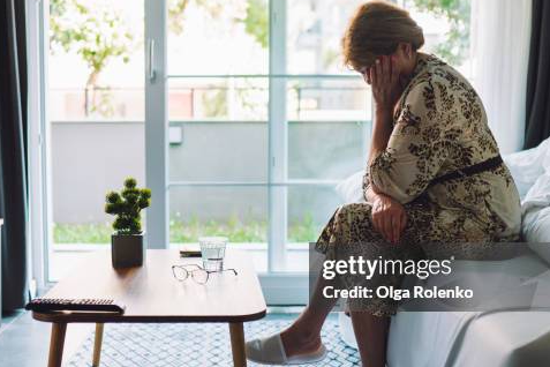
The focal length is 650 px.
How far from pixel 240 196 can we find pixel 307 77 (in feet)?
2.30

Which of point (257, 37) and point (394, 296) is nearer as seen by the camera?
point (394, 296)

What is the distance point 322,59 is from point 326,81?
11 cm

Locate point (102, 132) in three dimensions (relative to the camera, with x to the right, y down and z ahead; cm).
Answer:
(-184, -55, 686)

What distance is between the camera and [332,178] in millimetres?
3405

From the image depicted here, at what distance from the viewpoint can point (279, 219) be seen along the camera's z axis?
11.1 feet

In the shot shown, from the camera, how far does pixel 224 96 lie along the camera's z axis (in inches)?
132

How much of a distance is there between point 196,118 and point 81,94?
465 centimetres

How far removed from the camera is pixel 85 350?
2565 millimetres

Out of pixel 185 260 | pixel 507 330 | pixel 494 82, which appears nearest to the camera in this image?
pixel 507 330

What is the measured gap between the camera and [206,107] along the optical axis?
3333 mm

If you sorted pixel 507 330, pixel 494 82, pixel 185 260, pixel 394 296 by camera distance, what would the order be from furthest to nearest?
pixel 494 82 > pixel 185 260 > pixel 394 296 > pixel 507 330

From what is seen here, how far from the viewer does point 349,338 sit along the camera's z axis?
2.62m

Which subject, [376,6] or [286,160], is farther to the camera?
[286,160]

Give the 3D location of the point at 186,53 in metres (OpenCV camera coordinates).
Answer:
(-0.45, -0.66, 3.31)

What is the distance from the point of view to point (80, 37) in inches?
270

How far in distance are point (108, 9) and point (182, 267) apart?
5269 mm

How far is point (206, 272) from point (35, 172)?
159 centimetres

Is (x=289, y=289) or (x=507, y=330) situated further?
(x=289, y=289)

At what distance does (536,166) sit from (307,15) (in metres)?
1.38

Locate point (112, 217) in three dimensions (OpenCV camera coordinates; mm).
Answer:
(-1658, 346, 6562)

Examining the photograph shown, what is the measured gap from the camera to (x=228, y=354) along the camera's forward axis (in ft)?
8.28

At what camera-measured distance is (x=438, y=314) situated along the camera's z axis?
167cm
